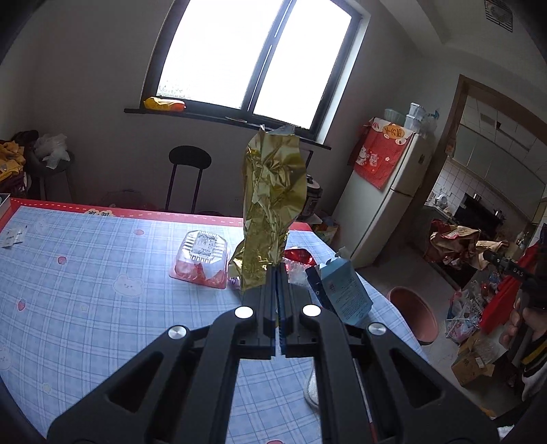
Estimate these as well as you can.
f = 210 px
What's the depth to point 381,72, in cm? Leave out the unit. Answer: 147
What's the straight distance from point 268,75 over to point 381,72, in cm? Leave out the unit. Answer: 116
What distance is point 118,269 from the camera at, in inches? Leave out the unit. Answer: 14
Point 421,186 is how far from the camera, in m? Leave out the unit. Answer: 1.69
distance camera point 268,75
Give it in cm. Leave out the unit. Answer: 128
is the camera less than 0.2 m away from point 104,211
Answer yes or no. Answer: No.
